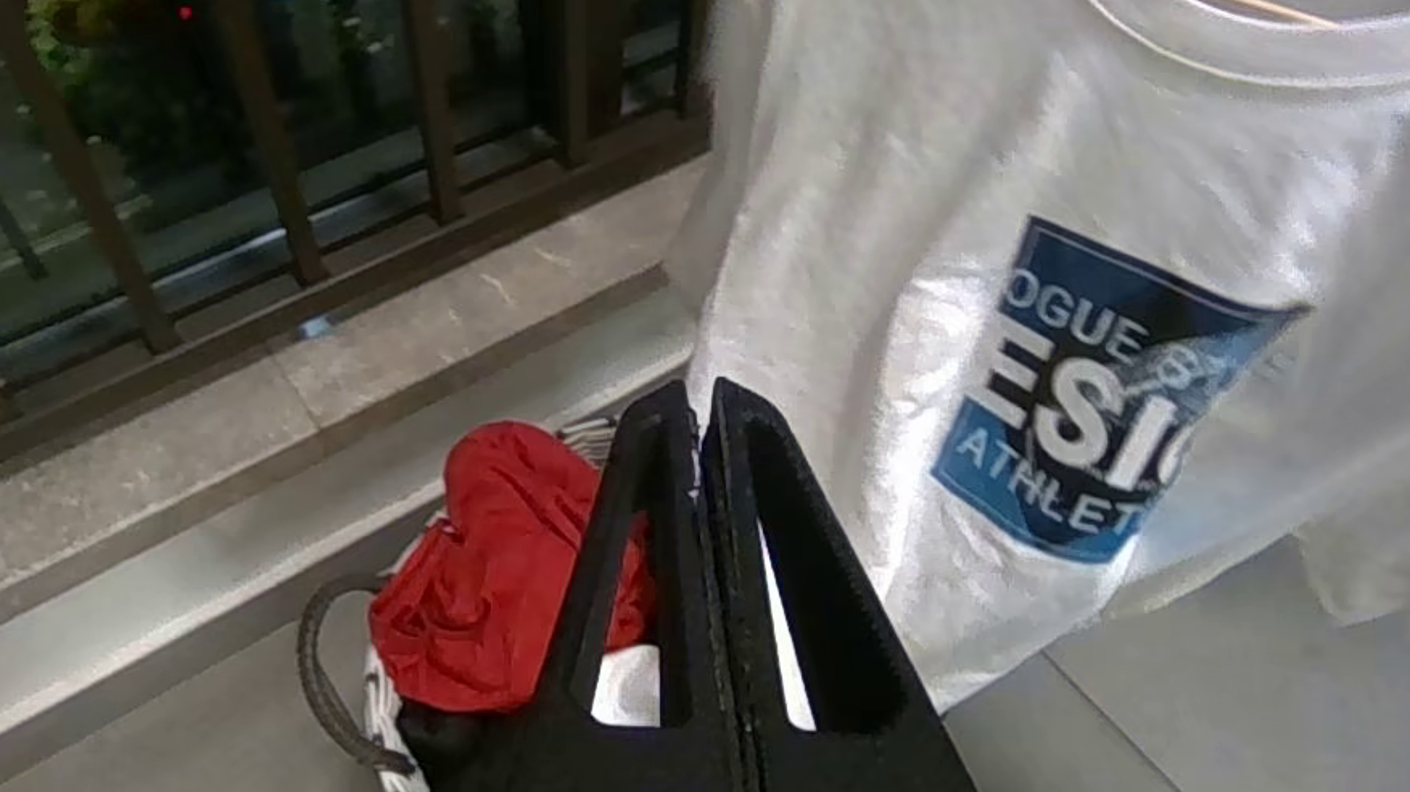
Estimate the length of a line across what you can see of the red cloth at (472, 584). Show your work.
Real size ≈ 19.8 cm
Edge pixels: (434, 705), (523, 424)
Size in the image = √((523 - 434)² + (705 - 424)²) = 295 px
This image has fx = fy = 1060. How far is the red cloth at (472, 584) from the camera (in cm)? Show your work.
Depth = focal length · real size / size in the image = 1060 · 19.8 / 295 = 71.1 cm
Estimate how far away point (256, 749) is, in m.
1.088
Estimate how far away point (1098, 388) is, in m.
0.493
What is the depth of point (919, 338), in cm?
53.2
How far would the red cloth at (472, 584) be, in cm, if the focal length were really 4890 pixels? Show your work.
Depth = focal length · real size / size in the image = 4890 · 19.8 / 295 = 328.2 cm
